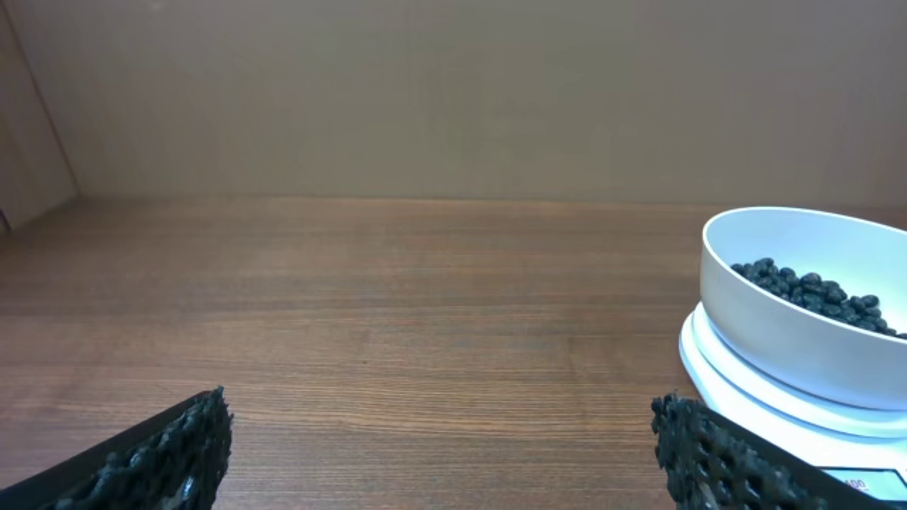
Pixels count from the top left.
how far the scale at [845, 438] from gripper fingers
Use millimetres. 289 mm.
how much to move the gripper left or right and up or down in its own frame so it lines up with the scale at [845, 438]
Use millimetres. 225 mm right / 137 mm down.
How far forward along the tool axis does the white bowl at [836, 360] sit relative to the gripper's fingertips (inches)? 4.7 in.
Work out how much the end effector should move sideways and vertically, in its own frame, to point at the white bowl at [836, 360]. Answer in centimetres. 20.0 cm right / 8.1 cm down.
